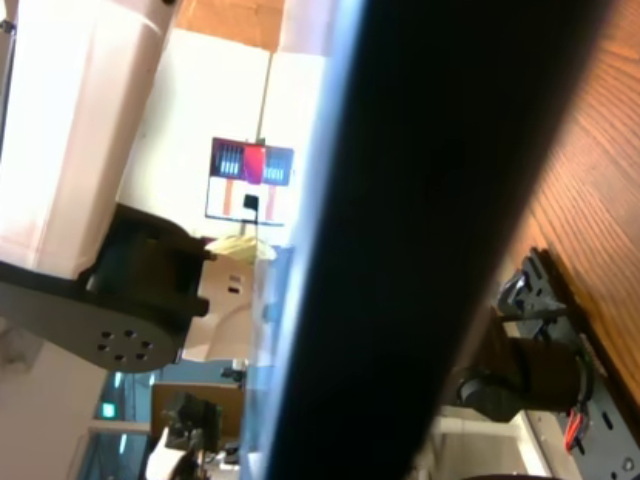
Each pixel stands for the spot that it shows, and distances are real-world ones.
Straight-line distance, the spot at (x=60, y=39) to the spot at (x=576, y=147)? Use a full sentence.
The straight-line distance between the spot at (x=60, y=39) and the spot at (x=576, y=147) is 18.9 inches.
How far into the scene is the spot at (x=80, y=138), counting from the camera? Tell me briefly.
The spot at (x=80, y=138) sits 9.5 inches from the camera.
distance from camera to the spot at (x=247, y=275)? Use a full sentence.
The spot at (x=247, y=275) appears at a camera distance of 14.0 inches.
